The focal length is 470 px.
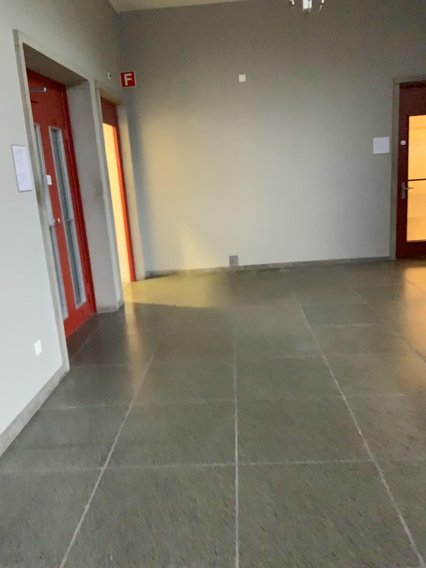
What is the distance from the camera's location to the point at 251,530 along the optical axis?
196 centimetres

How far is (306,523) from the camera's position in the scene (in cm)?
198

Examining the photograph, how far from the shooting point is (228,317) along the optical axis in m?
4.77

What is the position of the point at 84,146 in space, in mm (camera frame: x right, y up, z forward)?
(-1336, 1374, 4961)

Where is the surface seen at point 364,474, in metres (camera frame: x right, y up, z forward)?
(0.73, -0.94, 2.27)

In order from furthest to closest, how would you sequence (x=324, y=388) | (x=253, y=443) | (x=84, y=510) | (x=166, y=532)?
(x=324, y=388) → (x=253, y=443) → (x=84, y=510) → (x=166, y=532)

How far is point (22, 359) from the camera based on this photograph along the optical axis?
3035 millimetres

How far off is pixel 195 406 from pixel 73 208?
2599 millimetres

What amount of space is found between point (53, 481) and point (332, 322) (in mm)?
2865

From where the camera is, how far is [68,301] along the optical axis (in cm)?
448

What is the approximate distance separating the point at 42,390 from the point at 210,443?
1.31 m

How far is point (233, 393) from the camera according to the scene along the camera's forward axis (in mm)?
3178

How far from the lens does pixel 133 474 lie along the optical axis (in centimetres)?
238

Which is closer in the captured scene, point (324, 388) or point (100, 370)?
point (324, 388)

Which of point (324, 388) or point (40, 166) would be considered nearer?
point (324, 388)

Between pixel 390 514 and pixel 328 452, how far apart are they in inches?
19.4

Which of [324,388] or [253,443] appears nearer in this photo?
[253,443]

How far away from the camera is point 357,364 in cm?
347

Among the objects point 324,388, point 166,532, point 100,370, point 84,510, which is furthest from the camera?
point 100,370

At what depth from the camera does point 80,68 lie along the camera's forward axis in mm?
4504

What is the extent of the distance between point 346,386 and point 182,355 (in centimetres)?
136

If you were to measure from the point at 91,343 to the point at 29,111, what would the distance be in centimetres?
201

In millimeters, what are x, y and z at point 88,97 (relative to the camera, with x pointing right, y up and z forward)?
(-1298, 1896, 4992)
